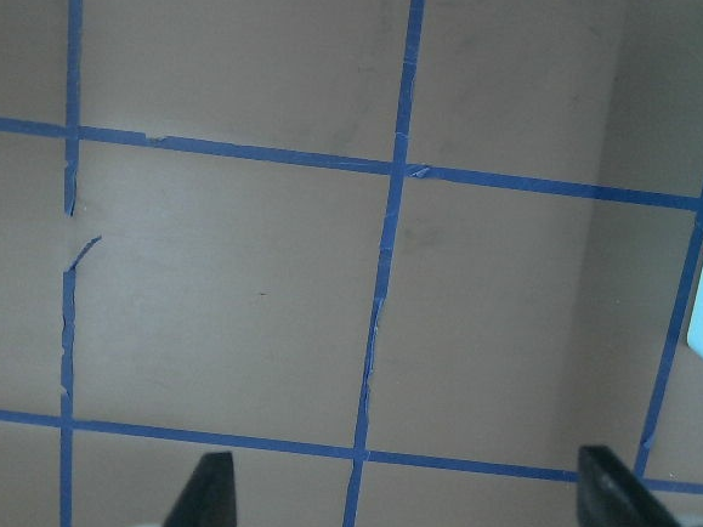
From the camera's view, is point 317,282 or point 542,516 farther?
point 542,516

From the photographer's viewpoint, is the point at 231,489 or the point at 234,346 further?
the point at 234,346

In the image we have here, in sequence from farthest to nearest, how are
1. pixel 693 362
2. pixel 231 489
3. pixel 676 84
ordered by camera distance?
pixel 693 362 > pixel 676 84 > pixel 231 489

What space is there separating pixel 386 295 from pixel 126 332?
0.695ft

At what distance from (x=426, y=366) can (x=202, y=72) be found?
28.5 cm

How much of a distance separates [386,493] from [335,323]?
15.9 cm

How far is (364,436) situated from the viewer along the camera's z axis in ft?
1.560

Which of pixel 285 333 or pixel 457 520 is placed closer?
pixel 285 333

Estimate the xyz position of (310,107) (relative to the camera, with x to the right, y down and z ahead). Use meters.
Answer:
(-0.031, -0.116, 0.418)

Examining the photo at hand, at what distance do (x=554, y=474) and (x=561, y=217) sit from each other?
0.722 ft

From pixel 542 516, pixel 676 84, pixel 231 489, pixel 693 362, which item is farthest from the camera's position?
pixel 542 516

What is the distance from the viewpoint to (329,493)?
488 millimetres

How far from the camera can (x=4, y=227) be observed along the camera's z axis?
17.44 inches

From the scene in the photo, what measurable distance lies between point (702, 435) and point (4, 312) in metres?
0.584

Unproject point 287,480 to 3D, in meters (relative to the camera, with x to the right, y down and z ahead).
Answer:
(-0.055, 0.185, 0.486)

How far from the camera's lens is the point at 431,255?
44.1cm

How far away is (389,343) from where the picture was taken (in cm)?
45.7

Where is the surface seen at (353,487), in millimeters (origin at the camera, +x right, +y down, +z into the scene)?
(2, 192, 487)

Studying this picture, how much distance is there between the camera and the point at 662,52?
1.325ft

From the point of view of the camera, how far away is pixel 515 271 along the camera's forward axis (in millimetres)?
442

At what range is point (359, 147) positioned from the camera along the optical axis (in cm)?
42.3

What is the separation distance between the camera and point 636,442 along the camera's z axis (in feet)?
1.549

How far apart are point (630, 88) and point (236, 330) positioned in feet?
1.159
